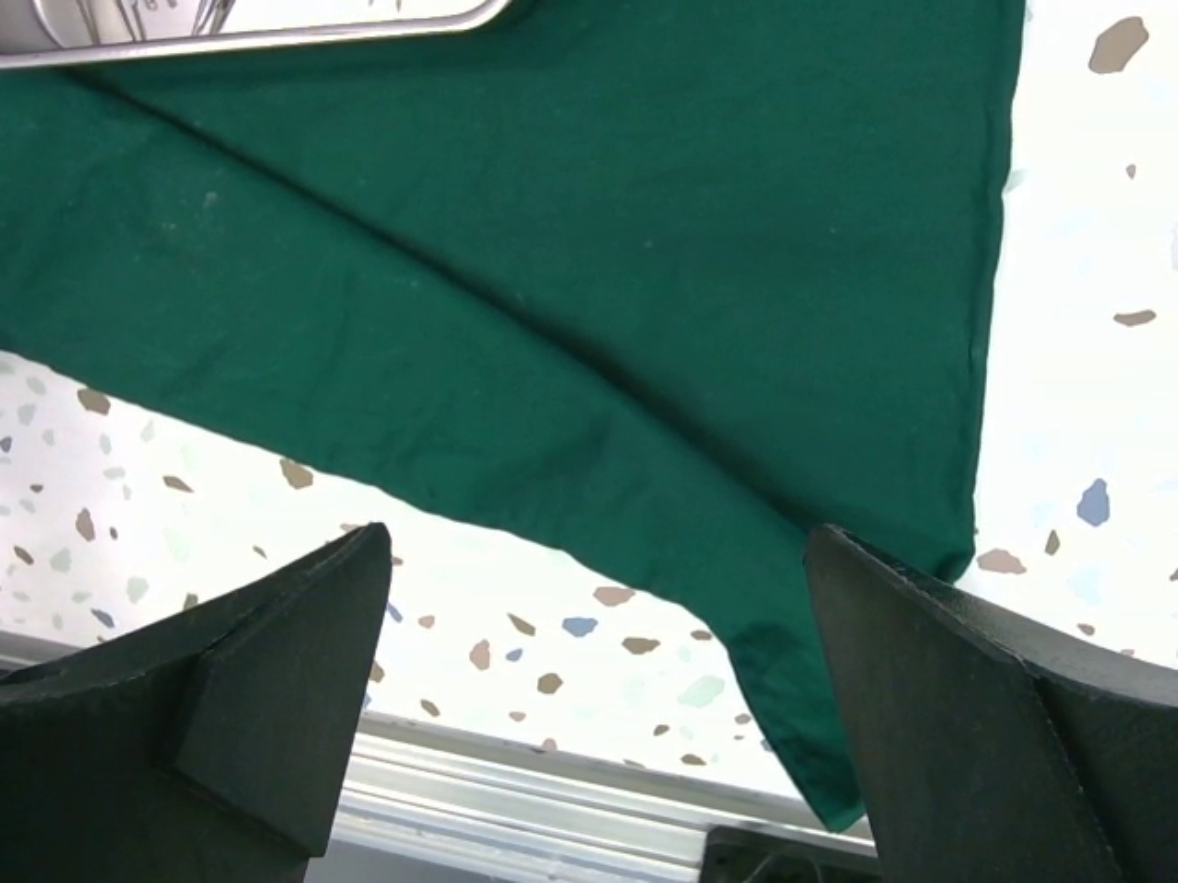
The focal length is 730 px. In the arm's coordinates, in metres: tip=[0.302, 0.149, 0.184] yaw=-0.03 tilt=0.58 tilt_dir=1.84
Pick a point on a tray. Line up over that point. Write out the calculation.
Tray: pixel (59, 37)
Where the gripper would land: (677, 370)
Offset right in the picture ≈ -0.265 m
Offset up in the picture ≈ 0.134 m
Picture right, in the arm's axes = (cos(yaw), sin(yaw)) = (cos(-0.03), sin(-0.03)) = (1.000, -0.030)
Picture up, in the arm's axes = (-sin(yaw), cos(yaw)) = (0.030, 1.000)
Move = offset right × picture right + offset up × picture up = -0.265 × (1.000, -0.030) + 0.134 × (0.030, 1.000) = (-0.261, 0.142) m
Goal = tip + move = (0.302, 0.149) + (-0.261, 0.142) = (0.041, 0.291) m
Length of the move = √((-0.261)² + 0.142²) = 0.297 m
Already lined up (within 0.02 m)? 0.297 ≥ 0.02, so no
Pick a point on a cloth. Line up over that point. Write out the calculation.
Cloth: pixel (619, 284)
Where the gripper would land: (677, 370)
Offset right in the picture ≈ -0.025 m
Offset up in the picture ≈ 0.035 m
Picture right, in the arm's axes = (cos(yaw), sin(yaw)) = (cos(-0.03), sin(-0.03)) = (1.000, -0.030)
Picture up, in the arm's axes = (-sin(yaw), cos(yaw)) = (0.030, 1.000)
Move = offset right × picture right + offset up × picture up = -0.025 × (1.000, -0.030) + 0.035 × (0.030, 1.000) = (-0.024, 0.036) m
Goal = tip + move = (0.302, 0.149) + (-0.024, 0.036) = (0.278, 0.185) m
Length of the move = √((-0.024)² + 0.036²) = 0.043 m
Already lined up (within 0.02 m)? 0.043 ≥ 0.02, so no
